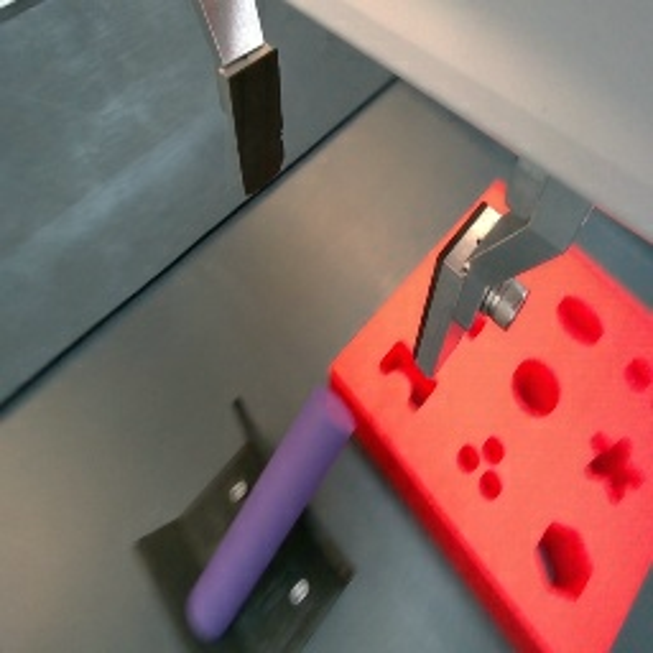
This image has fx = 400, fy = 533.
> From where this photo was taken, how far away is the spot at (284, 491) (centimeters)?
24 cm
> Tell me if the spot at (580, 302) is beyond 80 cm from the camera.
no
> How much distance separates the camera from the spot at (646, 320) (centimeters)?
34 cm
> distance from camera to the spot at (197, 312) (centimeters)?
40 cm
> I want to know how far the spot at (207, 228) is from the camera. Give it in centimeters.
43 cm
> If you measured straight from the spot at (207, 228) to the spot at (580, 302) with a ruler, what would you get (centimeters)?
36 cm
